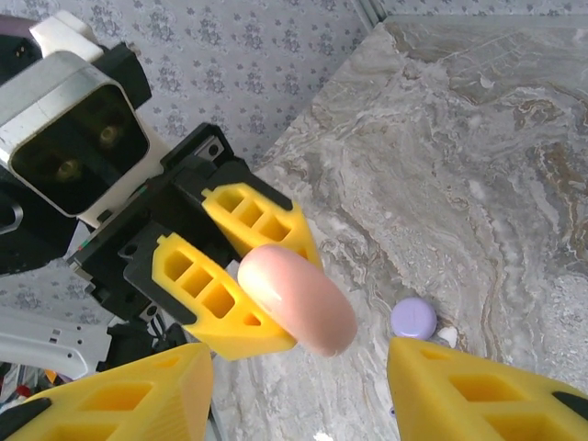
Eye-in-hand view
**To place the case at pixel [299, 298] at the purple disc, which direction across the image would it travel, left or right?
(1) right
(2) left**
1

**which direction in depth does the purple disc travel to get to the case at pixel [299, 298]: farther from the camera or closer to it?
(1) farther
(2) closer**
2

